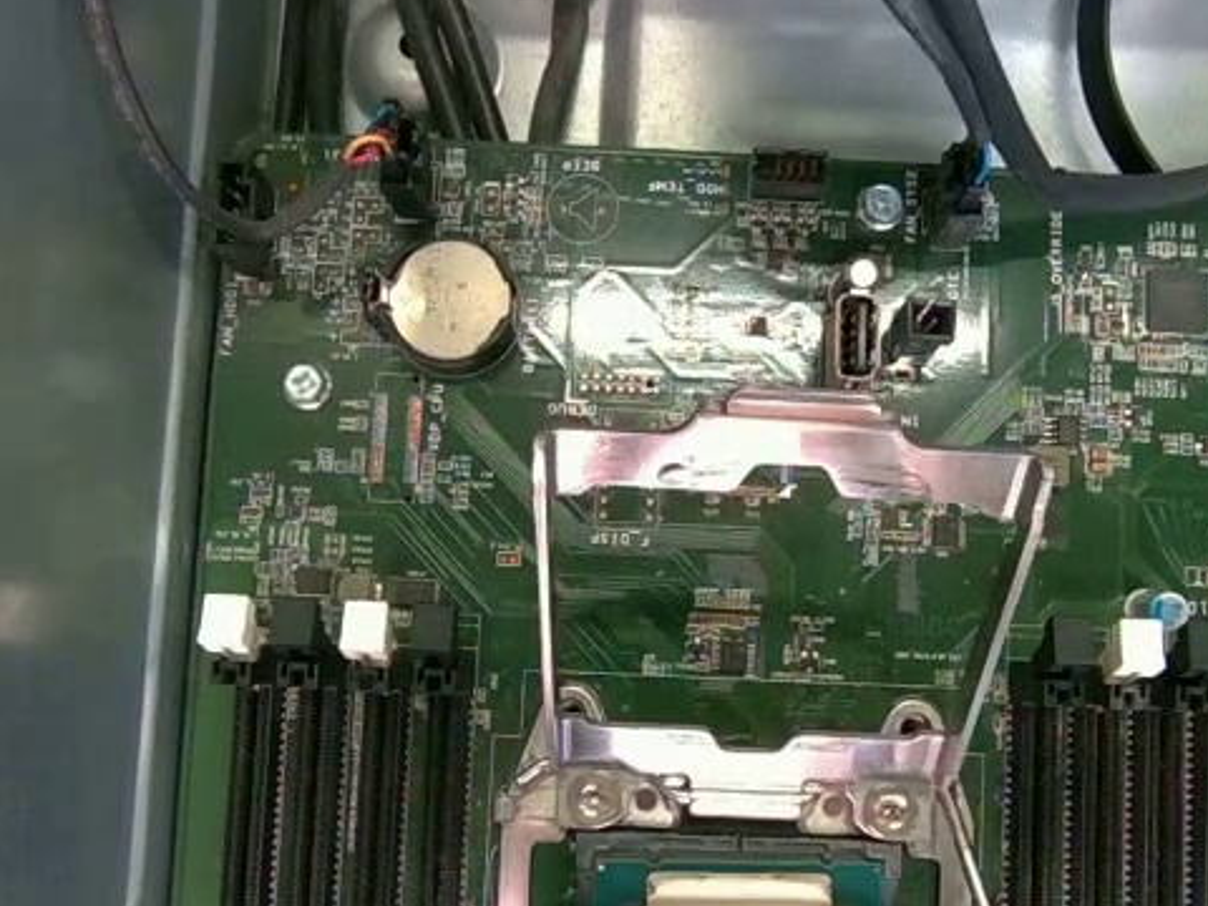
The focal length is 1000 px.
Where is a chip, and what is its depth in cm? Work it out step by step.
Pixel: (1174, 293)
Edges: (1179, 270), (1179, 333)
Size in pixels = 333 - 270 = 63 px
Real size ~ 1.1 cm
Depth = focal length * real size / size in pixels = 1000 * 1.1 / 63 = 17.5 cm
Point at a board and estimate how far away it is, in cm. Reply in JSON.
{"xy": [776, 607], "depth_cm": 16.4}
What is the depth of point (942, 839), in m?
0.160
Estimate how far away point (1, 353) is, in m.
0.116
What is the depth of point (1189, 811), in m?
0.158
